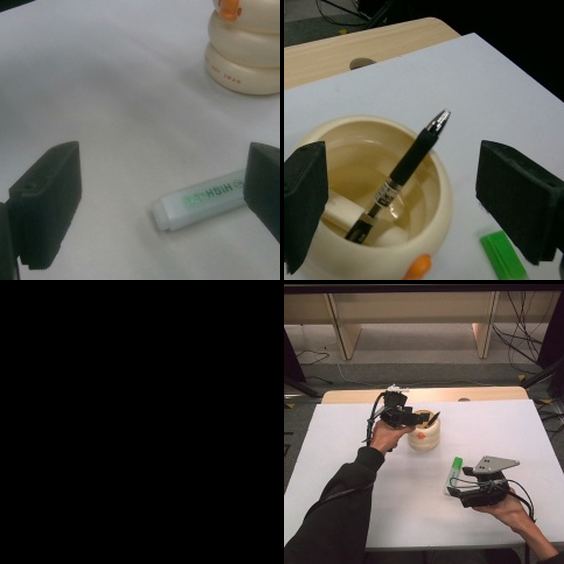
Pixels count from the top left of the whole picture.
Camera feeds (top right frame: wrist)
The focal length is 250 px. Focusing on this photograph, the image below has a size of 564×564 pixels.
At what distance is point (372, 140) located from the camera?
6.72 inches

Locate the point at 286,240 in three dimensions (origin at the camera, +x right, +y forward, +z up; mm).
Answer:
(-37, 63, -27)

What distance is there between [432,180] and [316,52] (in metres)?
0.301

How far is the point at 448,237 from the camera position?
0.792 feet

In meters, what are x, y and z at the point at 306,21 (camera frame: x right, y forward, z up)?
(-0.722, 1.468, 0.735)

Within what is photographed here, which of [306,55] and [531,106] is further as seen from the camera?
[531,106]

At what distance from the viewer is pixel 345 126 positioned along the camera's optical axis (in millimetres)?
155

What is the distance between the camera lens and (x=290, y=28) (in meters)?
1.379

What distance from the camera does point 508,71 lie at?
45.8cm

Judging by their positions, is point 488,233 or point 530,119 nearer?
point 488,233

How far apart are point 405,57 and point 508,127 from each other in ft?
0.591

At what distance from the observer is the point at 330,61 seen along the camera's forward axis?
357 mm

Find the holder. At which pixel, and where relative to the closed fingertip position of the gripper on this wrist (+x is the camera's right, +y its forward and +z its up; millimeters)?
[427, 187], offset (11, 45, -22)

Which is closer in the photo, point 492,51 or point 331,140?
point 331,140

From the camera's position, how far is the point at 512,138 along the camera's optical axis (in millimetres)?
358

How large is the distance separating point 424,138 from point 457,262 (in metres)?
0.153

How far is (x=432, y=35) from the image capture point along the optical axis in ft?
1.602

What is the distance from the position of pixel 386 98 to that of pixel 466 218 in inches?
6.71
